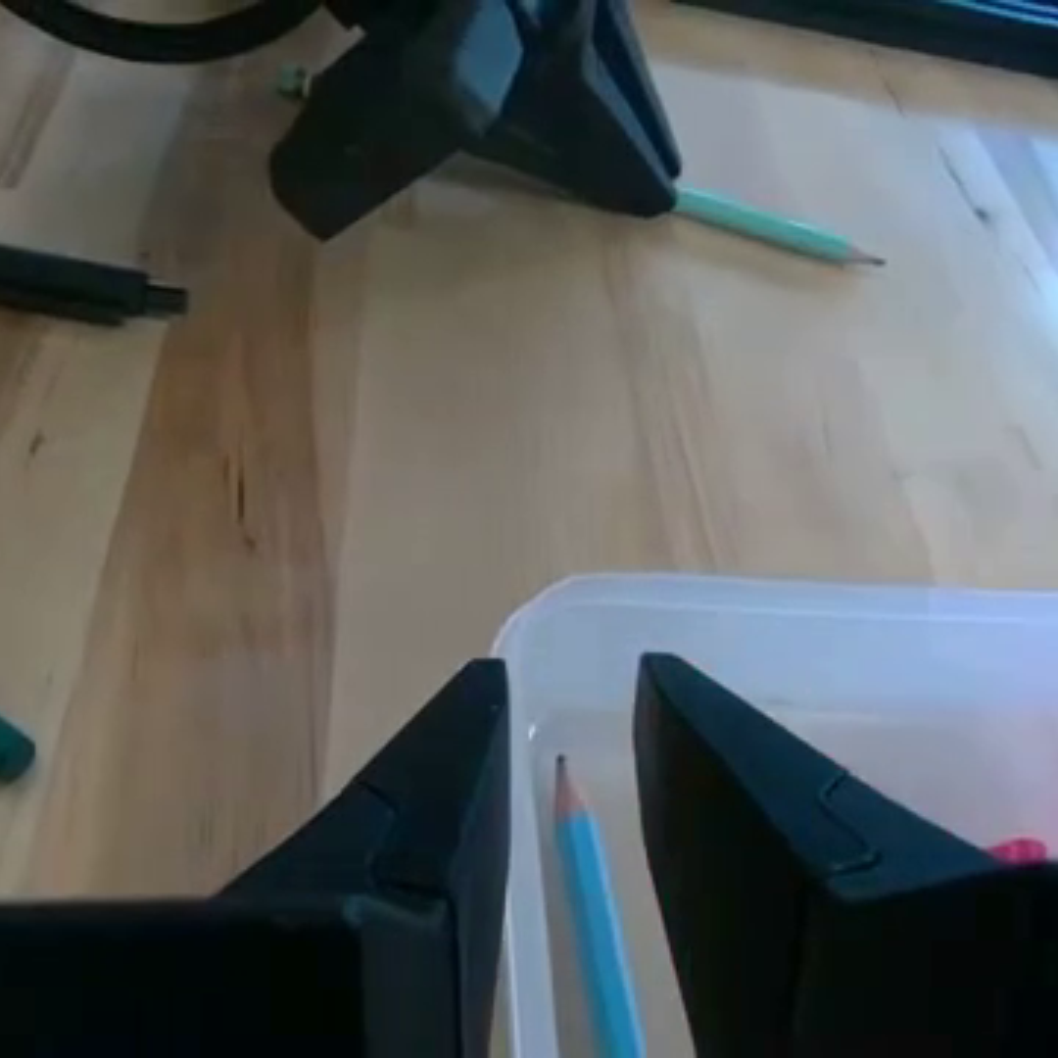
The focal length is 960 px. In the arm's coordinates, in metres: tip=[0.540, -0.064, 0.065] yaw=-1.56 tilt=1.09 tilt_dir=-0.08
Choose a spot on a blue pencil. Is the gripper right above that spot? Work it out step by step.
Blue pencil: at (589, 900)
Going straight down, the gripper lands at: (475, 892)
Offset right in the picture ≈ 0.017 m
Offset up in the picture ≈ -0.002 m
Picture right, in the arm's axes = (cos(yaw), sin(yaw)) = (cos(-1.56), sin(-1.56)) = (0.011, -1.000)
Picture up, in the arm's axes = (-sin(yaw), cos(yaw)) = (1.000, 0.011)
Move = offset right * picture right + offset up * picture up = 0.017 * (0.011, -1.000) + (-0.002) * (1.000, 0.011) = (-0.002, -0.017) m
New position = tip + move = (0.540, -0.064) + (-0.002, -0.017) = (0.538, -0.081) m
Distance to move = sqrt((-0.002)^2 + (-0.017)^2) = 0.017 m
Lined up (within 0.02 m)? 0.017 < 0.02, so yes
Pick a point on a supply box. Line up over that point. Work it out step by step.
Supply box: at (903, 733)
Going straight down, the gripper lands at: (475, 892)
Offset right in the picture ≈ 0.079 m
Offset up in the picture ≈ 0.032 m
Picture right, in the arm's axes = (cos(yaw), sin(yaw)) = (cos(-1.56), sin(-1.56)) = (0.011, -1.000)
Picture up, in the arm's axes = (-sin(yaw), cos(yaw)) = (1.000, 0.011)
Move = offset right * picture right + offset up * picture up = 0.079 * (0.011, -1.000) + 0.032 * (1.000, 0.011) = (0.033, -0.079) m
New position = tip + move = (0.540, -0.064) + (0.033, -0.079) = (0.573, -0.143) m
Distance to move = sqrt(0.033^2 + (-0.079)^2) = 0.086 m
Lined up before moving (within 0.02 m)? 0.086 >= 0.02, so no
